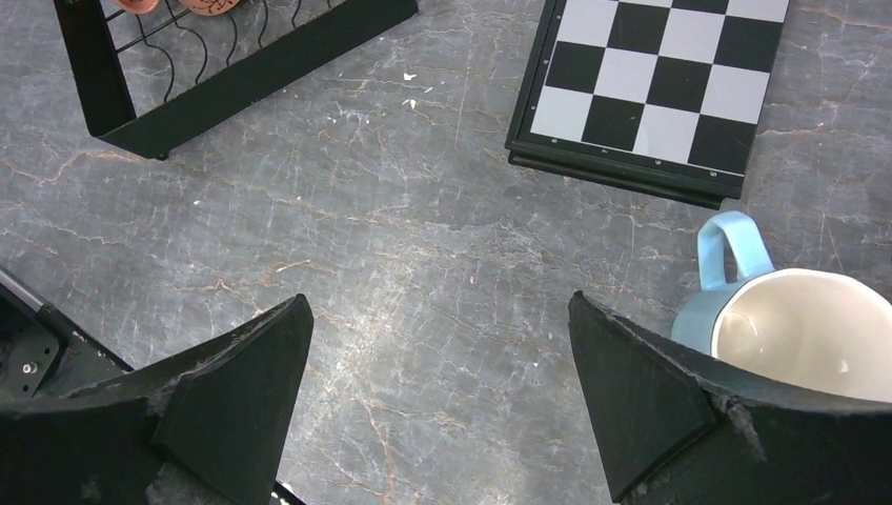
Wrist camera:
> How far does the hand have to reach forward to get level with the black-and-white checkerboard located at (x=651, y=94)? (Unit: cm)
20.0 cm
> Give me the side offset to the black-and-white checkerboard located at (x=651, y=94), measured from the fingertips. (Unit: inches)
right 5.7 in
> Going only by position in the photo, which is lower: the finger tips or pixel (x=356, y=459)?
pixel (x=356, y=459)
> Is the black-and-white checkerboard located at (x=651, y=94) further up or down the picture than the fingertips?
up
